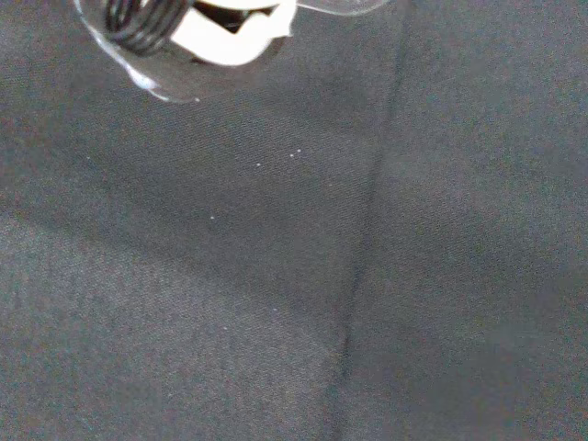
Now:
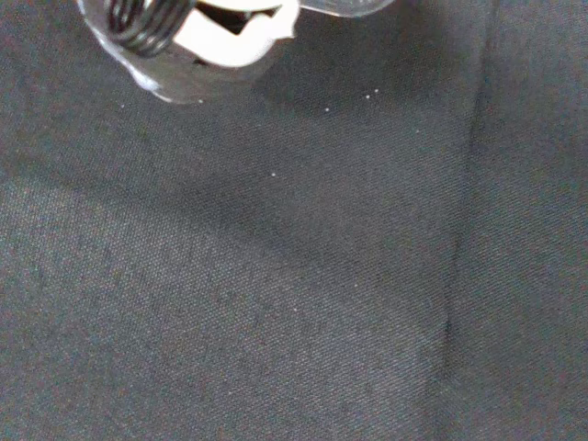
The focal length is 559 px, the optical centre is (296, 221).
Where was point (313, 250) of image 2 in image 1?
[242, 280]
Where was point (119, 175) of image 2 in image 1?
[85, 216]
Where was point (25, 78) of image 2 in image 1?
[7, 134]
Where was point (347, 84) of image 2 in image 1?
[275, 145]
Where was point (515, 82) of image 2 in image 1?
[409, 148]
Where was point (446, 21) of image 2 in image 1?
[357, 97]
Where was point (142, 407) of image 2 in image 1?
[98, 405]
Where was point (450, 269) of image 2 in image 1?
[350, 297]
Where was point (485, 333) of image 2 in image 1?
[375, 348]
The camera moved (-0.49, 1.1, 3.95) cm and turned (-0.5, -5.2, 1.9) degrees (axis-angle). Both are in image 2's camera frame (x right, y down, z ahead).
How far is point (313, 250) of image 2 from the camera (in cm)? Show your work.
In image 1: (242, 280)
Lens distortion: small
Corrected for the turn = (242, 280) rotated by (0.5, 5.2, -1.9) degrees = (295, 276)
Shift in y = 276 - 250 = 26 px
Pixels from centre = 276 - 221 = 55 px
Depth = (focal length × move down - pixels from centre × move ahead) / shift = (559 × 1.1 - 55 × 3.95) / 26 = (614.9 - 217.25) / 26 = 397.65 / 26 = 15.3 cm
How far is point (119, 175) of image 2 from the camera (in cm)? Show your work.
In image 1: (85, 216)
Lens distortion: small
Corrected for the turn = (85, 216) rotated by (0.5, 5.2, -1.9) degrees = (141, 217)
Shift in y = 217 - 175 = 42 px
Pixels from centre = 217 - 221 = -4 px
Depth = (focal length × move down - pixels from centre × move ahead) / shift = (559 × 1.1 - (-4) × 3.95) / 42 = (614.9 - (-15.8)) / 42 = 630.7 / 42 = 15.0 cm
